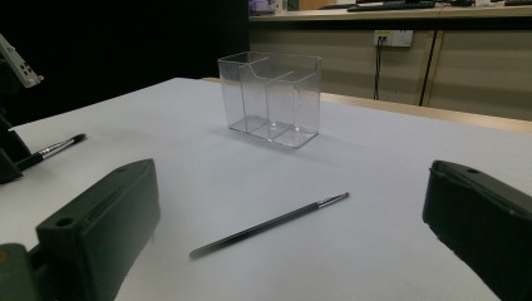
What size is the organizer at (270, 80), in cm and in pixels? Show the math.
True size ≈ 13.1 cm
Edges: (224, 98), (319, 100)
Size in the image = √((319 − 224)² + (100 − 98)²) = 95 px
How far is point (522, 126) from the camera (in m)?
0.416
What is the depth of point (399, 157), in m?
0.305
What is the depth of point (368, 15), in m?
1.084
